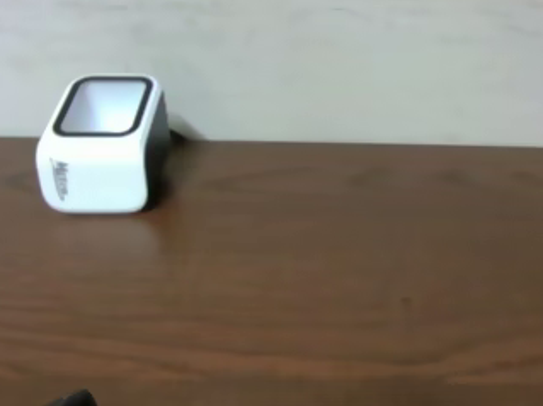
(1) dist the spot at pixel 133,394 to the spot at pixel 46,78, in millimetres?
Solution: roughly 410 millimetres
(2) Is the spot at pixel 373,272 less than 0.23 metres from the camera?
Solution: no
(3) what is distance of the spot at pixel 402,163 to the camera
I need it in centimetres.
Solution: Depth: 56 centimetres.
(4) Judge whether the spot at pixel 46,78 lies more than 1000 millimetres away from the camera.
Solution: no
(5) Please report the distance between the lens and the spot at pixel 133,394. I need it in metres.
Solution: The camera is 0.32 metres from the spot at pixel 133,394.
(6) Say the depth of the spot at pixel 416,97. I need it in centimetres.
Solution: Around 57 centimetres.
